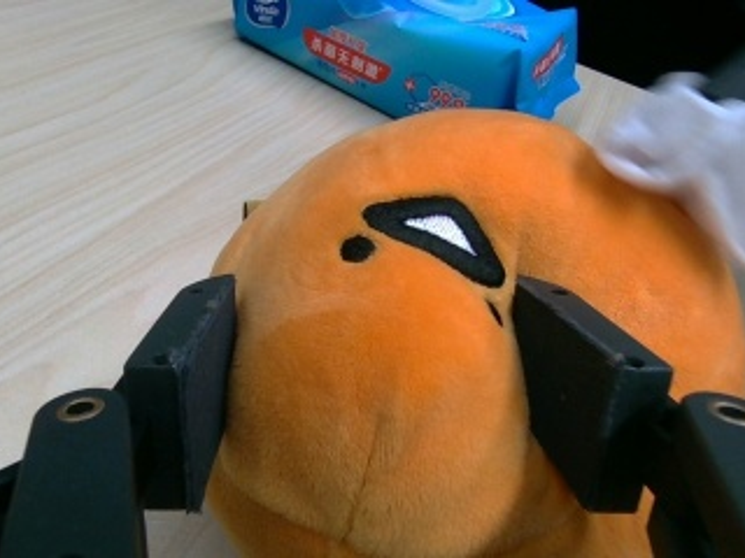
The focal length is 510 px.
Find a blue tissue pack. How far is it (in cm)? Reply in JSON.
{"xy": [420, 54], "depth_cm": 26.8}
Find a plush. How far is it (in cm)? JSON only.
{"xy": [382, 461], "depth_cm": 6.9}
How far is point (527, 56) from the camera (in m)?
0.253
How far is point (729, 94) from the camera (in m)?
0.112
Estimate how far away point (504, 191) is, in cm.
8.8
